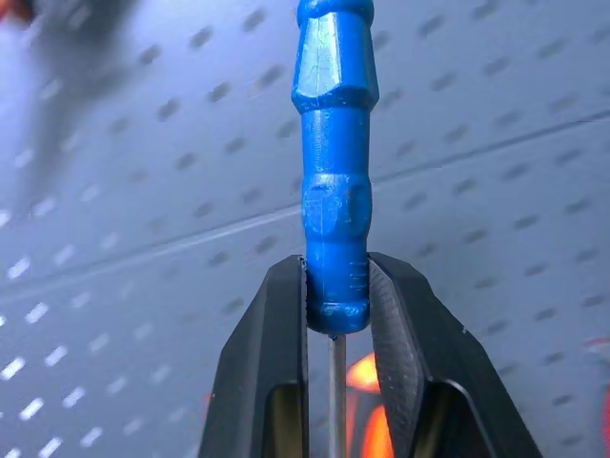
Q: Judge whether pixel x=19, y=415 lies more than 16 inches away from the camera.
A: no
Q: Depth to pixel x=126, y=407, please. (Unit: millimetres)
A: 203 millimetres
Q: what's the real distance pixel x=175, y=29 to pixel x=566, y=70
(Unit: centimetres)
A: 17.7 centimetres
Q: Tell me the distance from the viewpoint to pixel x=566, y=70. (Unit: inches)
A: 6.5 inches
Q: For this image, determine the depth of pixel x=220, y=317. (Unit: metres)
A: 0.190 metres
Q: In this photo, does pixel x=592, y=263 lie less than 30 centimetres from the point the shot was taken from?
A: yes
